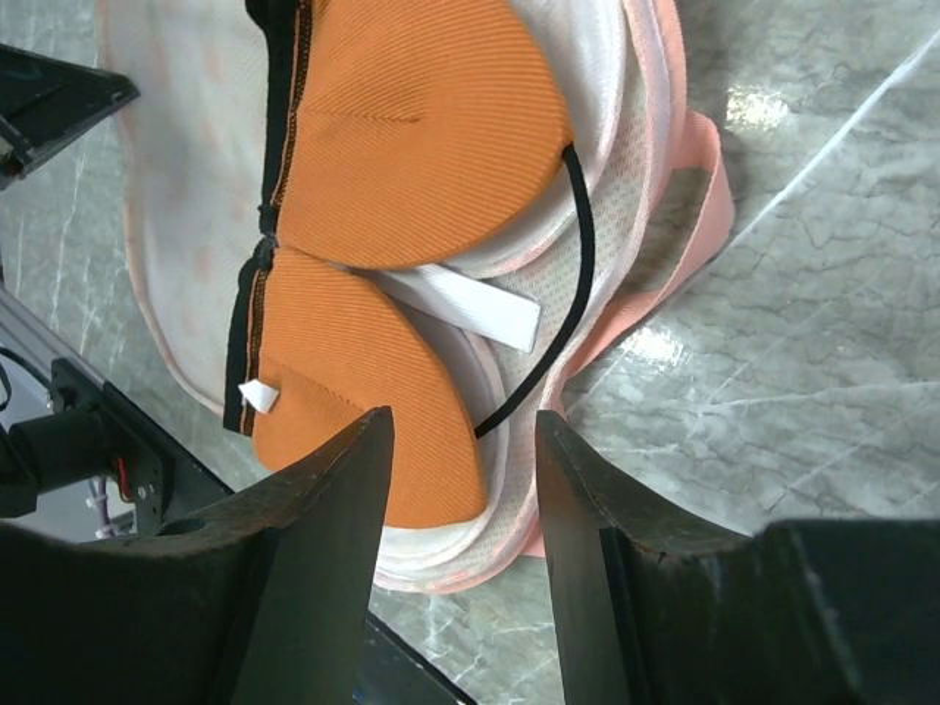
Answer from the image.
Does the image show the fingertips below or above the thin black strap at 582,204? Below
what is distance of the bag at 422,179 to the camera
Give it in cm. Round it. 22cm
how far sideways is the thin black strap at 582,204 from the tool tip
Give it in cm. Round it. Right: 4cm
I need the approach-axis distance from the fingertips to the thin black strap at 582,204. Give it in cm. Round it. 8cm
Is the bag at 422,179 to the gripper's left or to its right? Left
